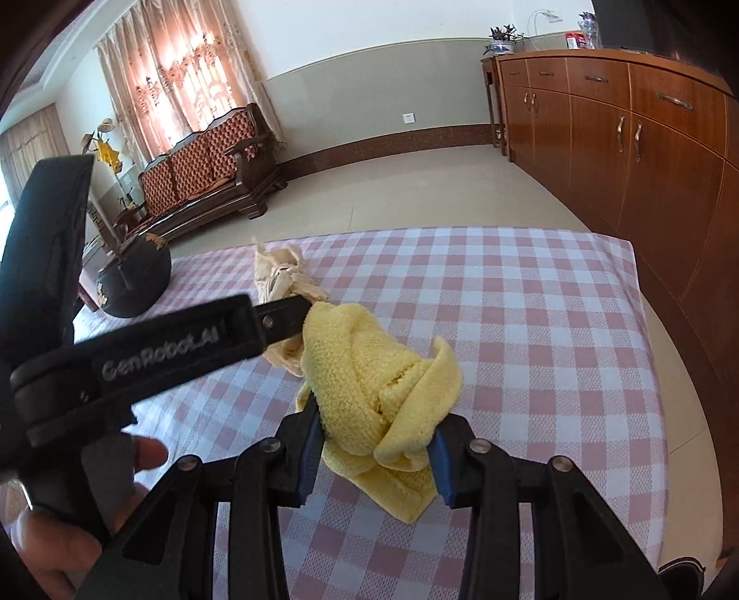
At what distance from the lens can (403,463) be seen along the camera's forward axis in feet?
0.311

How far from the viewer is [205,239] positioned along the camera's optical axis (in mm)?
1874

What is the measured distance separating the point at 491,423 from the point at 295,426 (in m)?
0.089

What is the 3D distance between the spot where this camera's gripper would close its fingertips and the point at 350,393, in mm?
36

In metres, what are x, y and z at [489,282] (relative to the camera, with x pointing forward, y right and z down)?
(0.183, 0.080, -0.024)

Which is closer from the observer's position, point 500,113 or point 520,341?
point 520,341

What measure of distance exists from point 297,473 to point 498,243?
0.215 metres

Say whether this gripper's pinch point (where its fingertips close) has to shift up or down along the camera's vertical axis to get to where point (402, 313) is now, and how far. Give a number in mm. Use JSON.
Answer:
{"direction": "up", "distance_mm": 40}

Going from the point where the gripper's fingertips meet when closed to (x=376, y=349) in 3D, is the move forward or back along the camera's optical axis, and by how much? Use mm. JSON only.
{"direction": "back", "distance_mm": 22}

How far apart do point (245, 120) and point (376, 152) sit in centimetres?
114.8

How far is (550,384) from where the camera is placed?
4.78 inches

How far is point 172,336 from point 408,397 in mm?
75

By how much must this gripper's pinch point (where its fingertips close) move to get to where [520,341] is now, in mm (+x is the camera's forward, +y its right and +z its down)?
(15, 82, -23)

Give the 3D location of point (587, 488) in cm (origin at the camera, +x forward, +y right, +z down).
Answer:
(4.9, 5.8, 4.6)

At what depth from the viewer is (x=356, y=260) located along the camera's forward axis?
0.793ft

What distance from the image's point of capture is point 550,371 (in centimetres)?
12.7

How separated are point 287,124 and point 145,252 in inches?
89.66

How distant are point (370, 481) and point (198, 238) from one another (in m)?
2.472

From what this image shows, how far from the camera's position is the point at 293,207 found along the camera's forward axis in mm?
1765

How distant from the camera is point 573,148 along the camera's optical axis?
0.788m

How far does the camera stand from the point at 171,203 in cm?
213.8

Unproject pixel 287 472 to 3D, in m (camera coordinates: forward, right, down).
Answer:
(0.066, -0.023, 0.042)

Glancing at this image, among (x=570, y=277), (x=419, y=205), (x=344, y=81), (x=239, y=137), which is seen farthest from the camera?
(x=239, y=137)

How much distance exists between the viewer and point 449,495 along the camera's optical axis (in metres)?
0.062

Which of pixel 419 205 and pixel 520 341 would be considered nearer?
pixel 520 341

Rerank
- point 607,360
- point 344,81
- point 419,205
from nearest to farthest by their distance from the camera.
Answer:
1. point 607,360
2. point 419,205
3. point 344,81

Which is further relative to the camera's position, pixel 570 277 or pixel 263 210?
pixel 263 210
